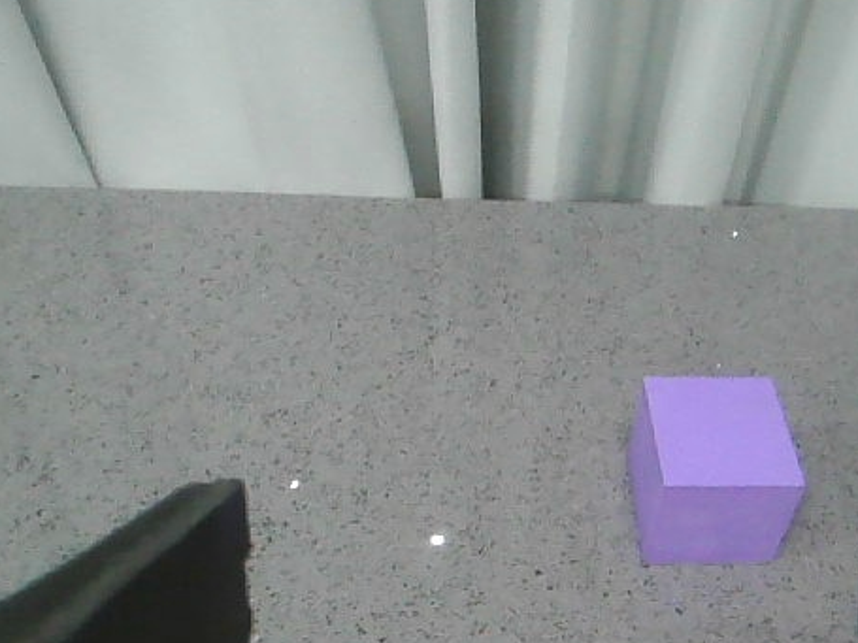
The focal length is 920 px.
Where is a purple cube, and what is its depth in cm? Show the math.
Position in the image: (717, 478)
Edges: (717, 378), (717, 562)
Span in the image = 562 - 378 = 184 px
True span ≈ 8.3 cm
Distance from the camera = focal length × true span / span in the image = 920 × 8.3 / 184 = 41.5 cm
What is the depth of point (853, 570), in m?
0.428
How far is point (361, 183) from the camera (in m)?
0.602
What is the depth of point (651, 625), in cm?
40.1
